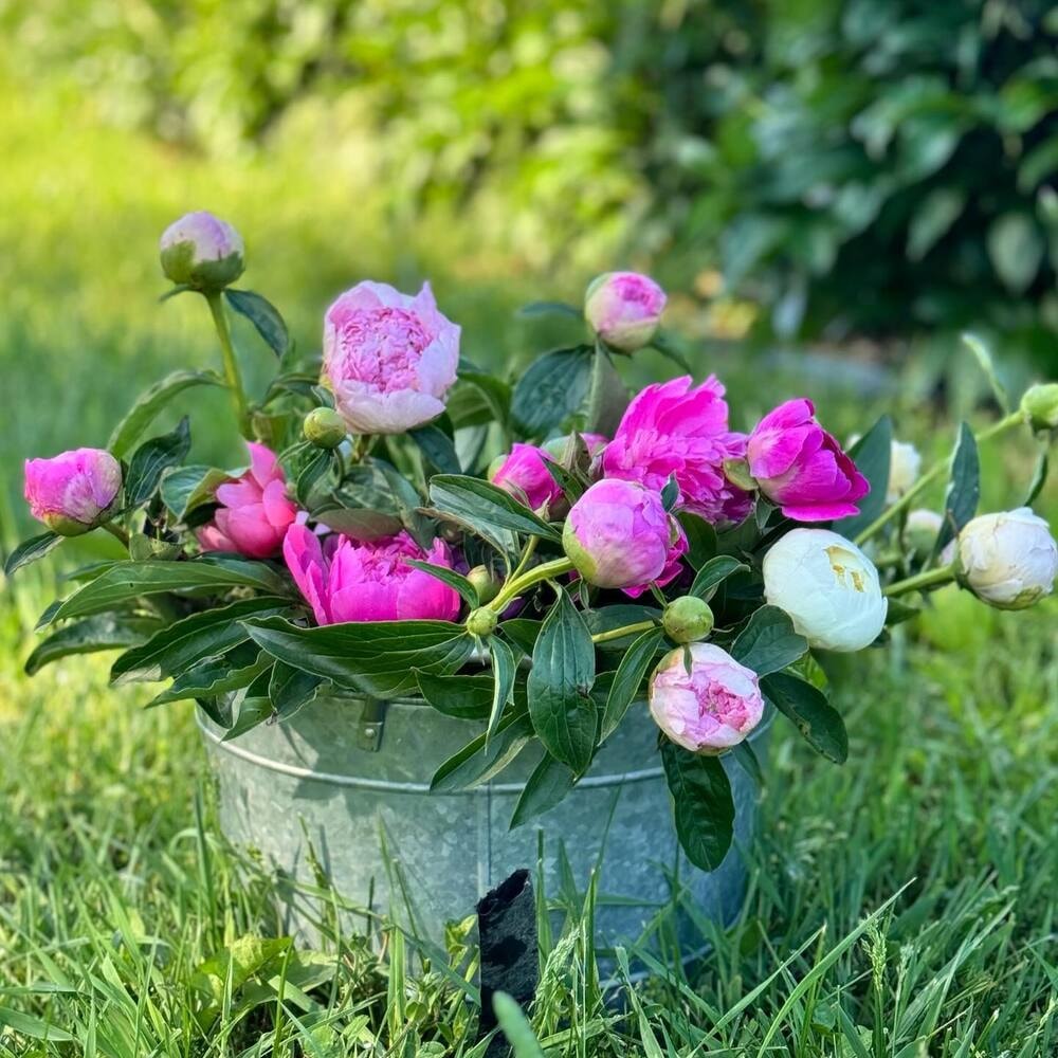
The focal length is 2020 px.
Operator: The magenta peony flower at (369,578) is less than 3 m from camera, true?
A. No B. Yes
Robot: B
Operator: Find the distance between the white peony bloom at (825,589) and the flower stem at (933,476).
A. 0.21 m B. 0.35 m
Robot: A
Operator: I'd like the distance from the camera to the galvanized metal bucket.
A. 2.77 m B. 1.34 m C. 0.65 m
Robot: B
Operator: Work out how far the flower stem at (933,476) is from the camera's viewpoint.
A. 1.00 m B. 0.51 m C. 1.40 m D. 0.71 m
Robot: C
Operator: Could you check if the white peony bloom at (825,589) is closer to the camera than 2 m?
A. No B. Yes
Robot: B
